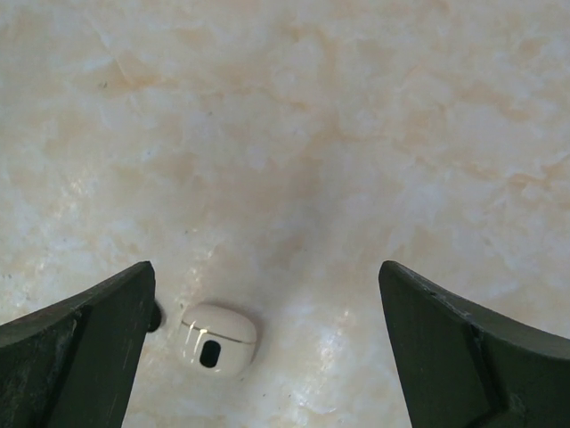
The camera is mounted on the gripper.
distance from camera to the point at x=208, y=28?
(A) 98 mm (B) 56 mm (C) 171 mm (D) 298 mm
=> D
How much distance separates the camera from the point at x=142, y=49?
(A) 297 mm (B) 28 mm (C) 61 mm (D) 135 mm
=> A
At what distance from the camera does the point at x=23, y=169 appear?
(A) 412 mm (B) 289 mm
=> B
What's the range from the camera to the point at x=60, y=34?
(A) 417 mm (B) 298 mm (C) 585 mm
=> B
